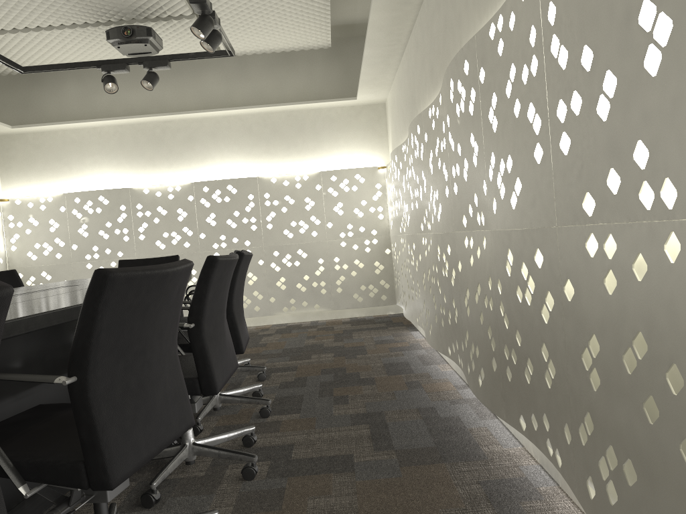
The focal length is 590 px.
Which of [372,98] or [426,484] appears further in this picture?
[372,98]

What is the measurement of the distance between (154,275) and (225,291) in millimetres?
755

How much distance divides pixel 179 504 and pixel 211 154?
427 centimetres

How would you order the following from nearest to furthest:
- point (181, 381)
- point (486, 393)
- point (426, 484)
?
point (181, 381)
point (426, 484)
point (486, 393)

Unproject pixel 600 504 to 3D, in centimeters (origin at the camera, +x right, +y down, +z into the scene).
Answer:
(54, 52, 124)

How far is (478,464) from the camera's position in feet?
6.34

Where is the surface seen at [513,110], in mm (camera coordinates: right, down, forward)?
(470, -404, 1638)

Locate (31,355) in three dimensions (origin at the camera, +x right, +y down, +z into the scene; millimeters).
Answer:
(-978, 311, 1868)

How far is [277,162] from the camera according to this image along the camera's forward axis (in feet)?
18.6

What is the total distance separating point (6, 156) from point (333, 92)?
10.4 ft

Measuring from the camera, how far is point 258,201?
5534 millimetres

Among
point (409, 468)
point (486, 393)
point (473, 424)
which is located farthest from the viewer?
point (473, 424)

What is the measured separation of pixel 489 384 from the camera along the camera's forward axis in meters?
2.14

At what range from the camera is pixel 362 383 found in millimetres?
3125

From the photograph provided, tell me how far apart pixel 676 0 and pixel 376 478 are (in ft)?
5.04

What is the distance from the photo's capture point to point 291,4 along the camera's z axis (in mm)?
4310

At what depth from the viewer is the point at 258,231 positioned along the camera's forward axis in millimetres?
5544

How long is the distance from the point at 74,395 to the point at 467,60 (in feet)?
5.30

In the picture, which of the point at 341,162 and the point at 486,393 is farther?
the point at 341,162

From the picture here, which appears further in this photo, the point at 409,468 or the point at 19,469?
the point at 409,468

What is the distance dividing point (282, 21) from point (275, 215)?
5.85 ft

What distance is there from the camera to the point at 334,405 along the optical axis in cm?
276

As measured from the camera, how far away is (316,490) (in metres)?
1.84
